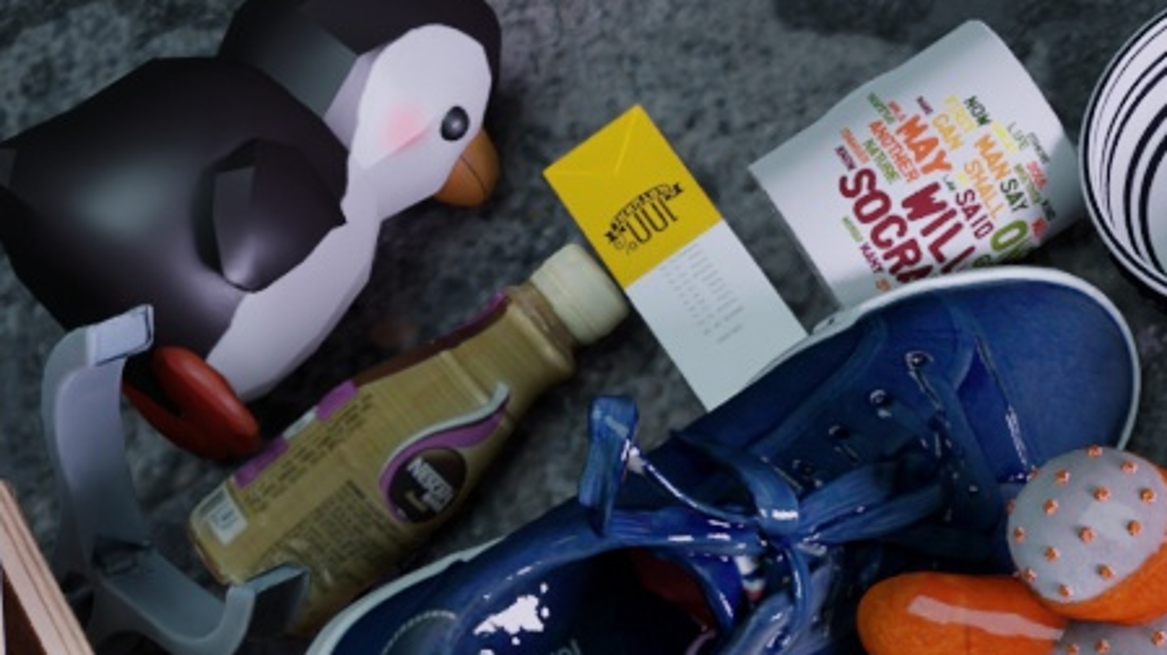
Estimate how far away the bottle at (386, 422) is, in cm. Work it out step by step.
Opposite edges: (225, 583), (606, 269)
Real span ≈ 17.0 cm
Apparent span = √((606 - 225)² + (583 - 269)²) = 494 px
Focal length ≈ 2380 px
Depth = focal length · real span / apparent span = 2380 · 17.0 / 494 = 81.9 cm
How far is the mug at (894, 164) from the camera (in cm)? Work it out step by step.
Opposite edges: (805, 256), (1050, 104)
Real span ≈ 9.7 cm
Apparent span = √((1050 - 805)² + (256 - 104)²) = 288 px
Depth = focal length · real span / apparent span = 2380 · 9.7 / 288 = 80.2 cm
